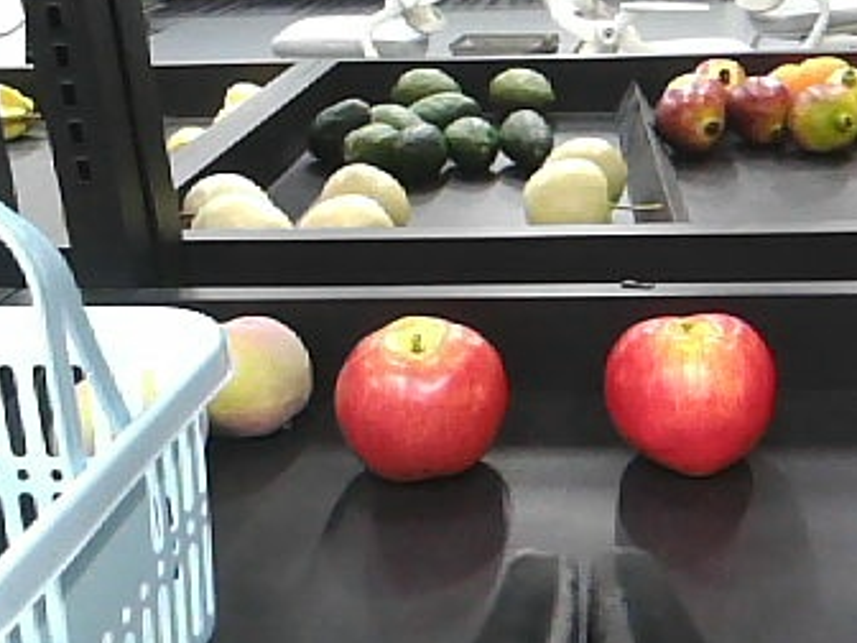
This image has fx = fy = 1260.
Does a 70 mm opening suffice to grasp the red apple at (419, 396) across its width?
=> no
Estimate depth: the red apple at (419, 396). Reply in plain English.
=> 693 mm from the camera.
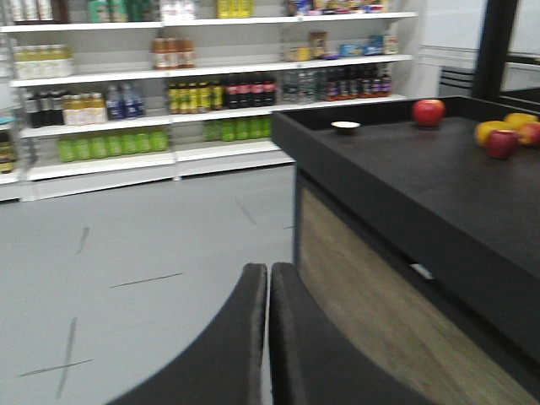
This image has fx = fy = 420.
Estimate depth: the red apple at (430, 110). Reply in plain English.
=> 1354 mm from the camera.
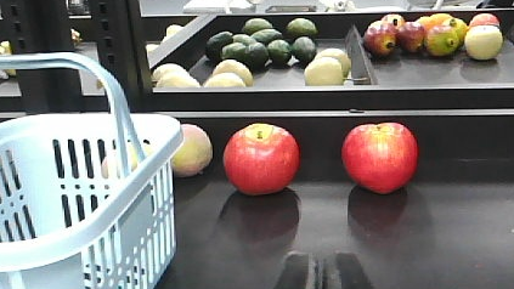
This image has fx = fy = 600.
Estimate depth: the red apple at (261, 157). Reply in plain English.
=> 751 mm from the camera.
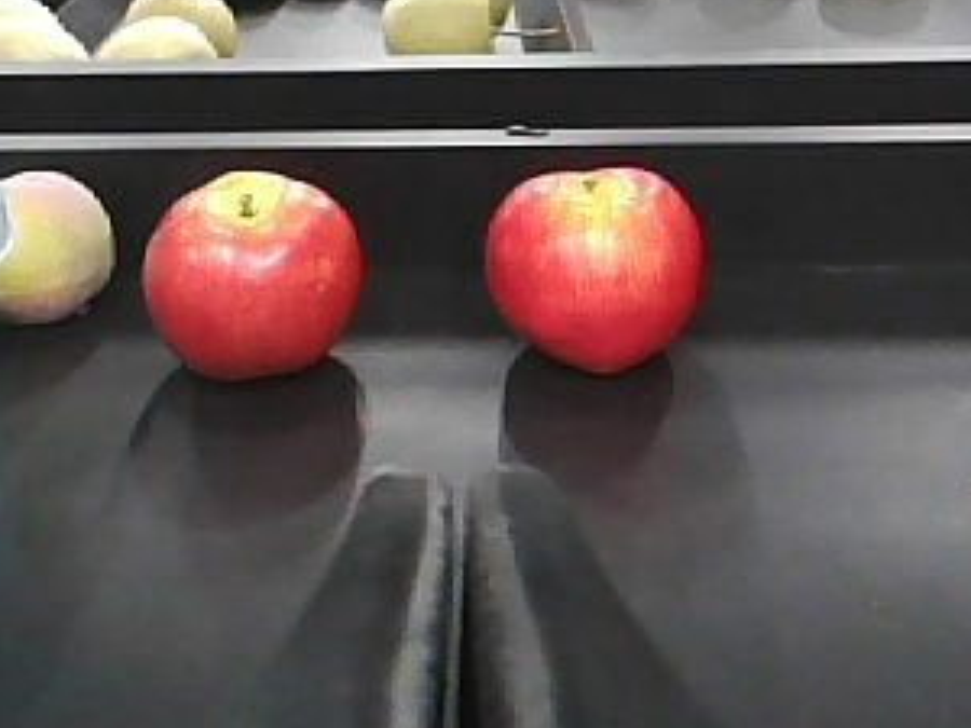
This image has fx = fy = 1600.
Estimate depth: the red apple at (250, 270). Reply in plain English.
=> 693 mm from the camera.
